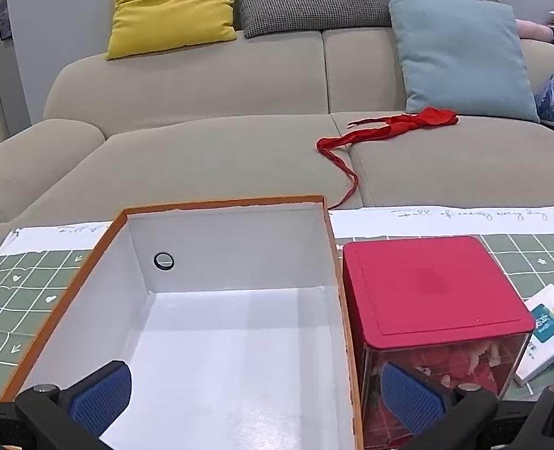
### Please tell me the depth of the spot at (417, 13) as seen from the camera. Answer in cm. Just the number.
108.5

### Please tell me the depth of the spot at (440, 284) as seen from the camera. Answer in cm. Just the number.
26.7

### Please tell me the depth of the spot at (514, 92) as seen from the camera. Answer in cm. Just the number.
104.4

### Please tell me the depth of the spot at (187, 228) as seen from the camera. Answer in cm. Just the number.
42.5

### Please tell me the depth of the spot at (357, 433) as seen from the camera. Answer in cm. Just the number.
17.6

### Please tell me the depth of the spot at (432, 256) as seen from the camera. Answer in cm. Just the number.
29.7

